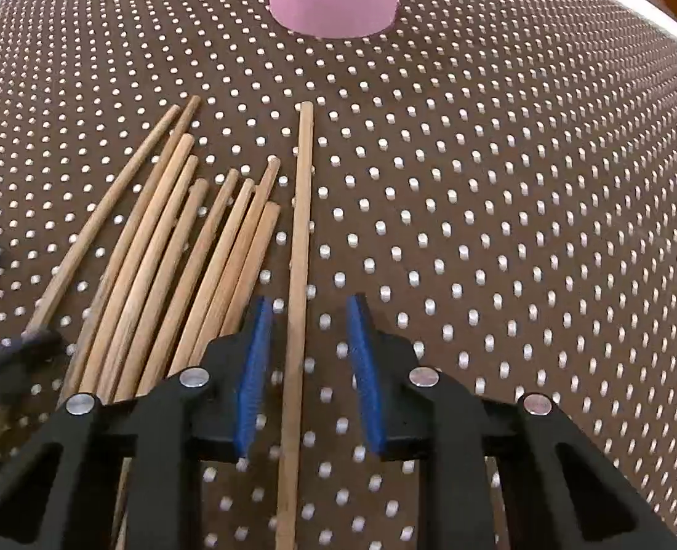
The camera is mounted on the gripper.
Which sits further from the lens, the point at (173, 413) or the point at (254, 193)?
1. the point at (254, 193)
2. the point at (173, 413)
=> 1.
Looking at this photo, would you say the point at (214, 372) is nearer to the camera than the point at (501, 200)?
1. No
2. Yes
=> 2.
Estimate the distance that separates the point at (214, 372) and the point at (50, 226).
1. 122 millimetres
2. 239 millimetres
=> 1.
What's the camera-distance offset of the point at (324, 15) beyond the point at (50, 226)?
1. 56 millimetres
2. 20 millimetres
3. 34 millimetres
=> 3.
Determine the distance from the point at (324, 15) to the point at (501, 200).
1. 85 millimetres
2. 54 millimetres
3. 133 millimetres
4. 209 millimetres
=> 3.
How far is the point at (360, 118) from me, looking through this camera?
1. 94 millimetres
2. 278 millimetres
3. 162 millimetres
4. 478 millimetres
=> 3.
